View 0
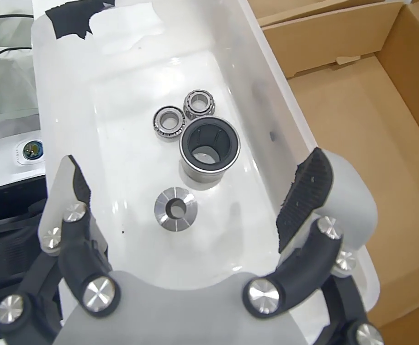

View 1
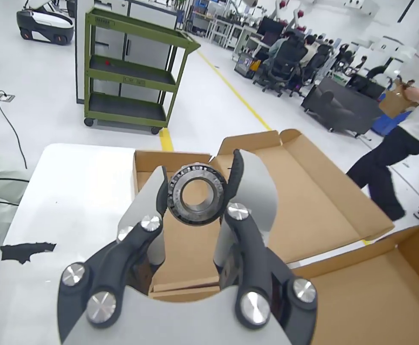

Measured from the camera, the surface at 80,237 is 35.9 cm away.
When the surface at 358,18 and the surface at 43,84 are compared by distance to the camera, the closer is the surface at 43,84.
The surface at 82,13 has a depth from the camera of 123.4 cm.
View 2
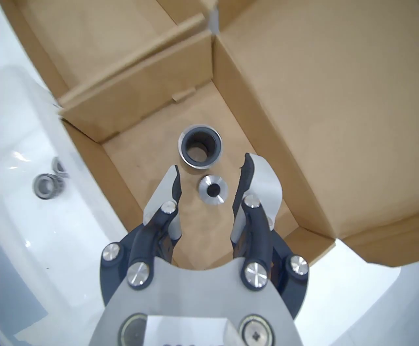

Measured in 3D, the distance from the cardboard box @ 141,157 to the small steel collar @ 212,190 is 12.1 cm.
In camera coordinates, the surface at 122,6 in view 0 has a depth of 17.8 cm.
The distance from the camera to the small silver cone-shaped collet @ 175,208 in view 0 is 19.7 cm.
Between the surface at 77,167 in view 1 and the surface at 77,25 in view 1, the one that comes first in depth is the surface at 77,167 in view 1.
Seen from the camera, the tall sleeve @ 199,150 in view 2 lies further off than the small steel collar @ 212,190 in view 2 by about 4.3 cm.
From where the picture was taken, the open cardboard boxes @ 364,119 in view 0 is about 26.4 cm away.
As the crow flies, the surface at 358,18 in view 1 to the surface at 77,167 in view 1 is 731.0 cm.
